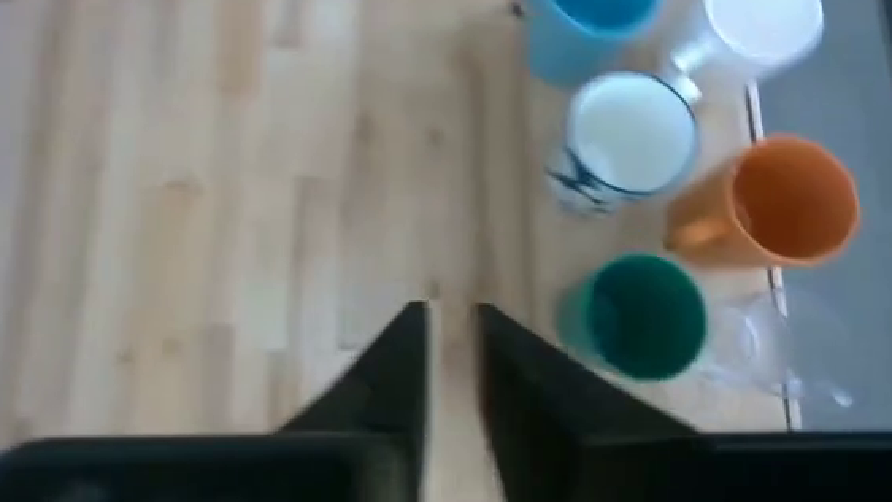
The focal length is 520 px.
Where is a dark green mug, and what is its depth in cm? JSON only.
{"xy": [632, 323], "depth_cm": 38.5}
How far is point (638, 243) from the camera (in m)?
0.416
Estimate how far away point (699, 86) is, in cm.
41.2
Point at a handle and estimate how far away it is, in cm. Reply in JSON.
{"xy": [699, 232], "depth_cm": 36.4}
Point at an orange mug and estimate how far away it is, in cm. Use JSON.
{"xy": [770, 213], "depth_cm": 38.7}
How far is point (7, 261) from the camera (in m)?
0.445
